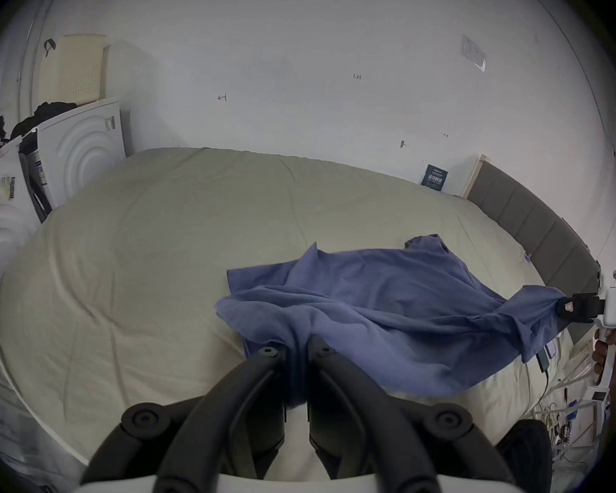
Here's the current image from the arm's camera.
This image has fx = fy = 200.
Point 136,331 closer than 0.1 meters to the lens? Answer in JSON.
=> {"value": false}
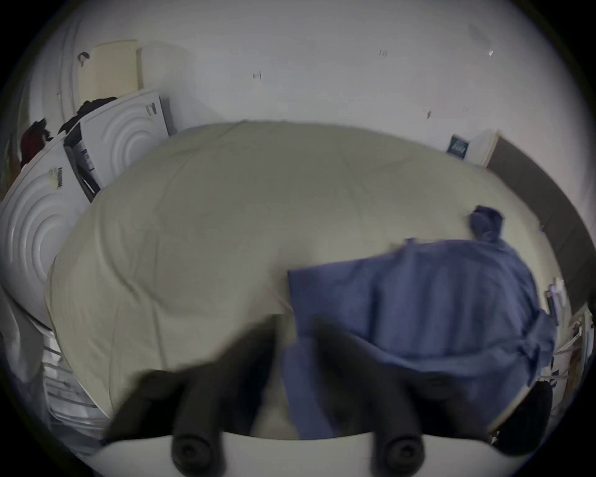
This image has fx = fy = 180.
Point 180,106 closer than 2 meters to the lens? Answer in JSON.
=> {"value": true}
